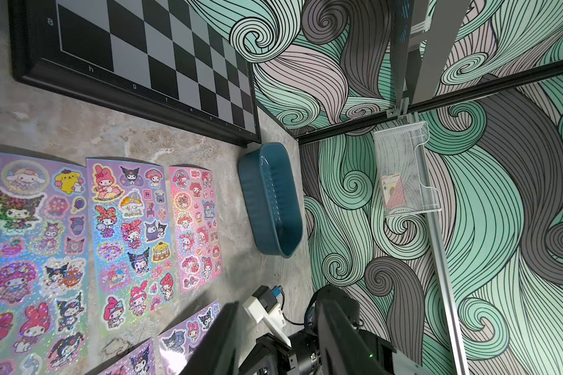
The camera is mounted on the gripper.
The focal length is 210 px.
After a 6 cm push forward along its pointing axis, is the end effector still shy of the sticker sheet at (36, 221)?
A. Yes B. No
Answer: A.
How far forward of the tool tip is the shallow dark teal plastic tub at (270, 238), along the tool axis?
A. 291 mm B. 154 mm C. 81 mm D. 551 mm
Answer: A.
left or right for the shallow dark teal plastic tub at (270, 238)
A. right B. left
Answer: B.
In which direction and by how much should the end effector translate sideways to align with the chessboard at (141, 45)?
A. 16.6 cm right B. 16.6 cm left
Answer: B.
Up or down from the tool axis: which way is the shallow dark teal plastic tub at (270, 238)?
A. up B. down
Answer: B.
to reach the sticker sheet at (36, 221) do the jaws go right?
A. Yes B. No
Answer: B.
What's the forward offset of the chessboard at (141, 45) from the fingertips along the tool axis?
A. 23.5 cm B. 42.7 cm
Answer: A.
